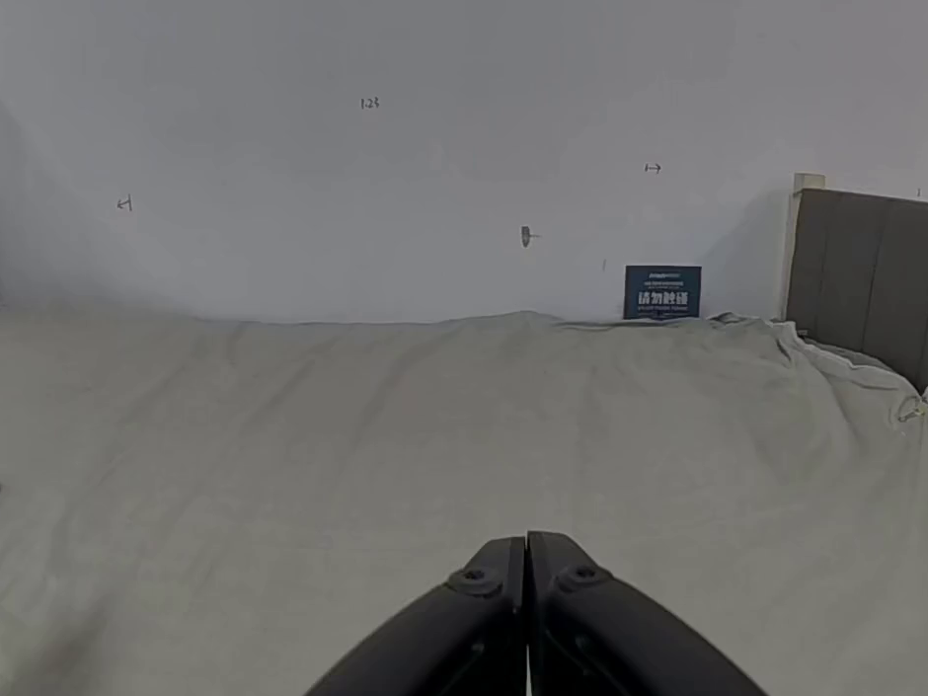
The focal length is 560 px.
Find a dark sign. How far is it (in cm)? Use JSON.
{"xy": [657, 288], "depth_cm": 123.7}
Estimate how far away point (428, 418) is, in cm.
69.8
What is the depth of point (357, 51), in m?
1.08
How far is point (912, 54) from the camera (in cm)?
114.0
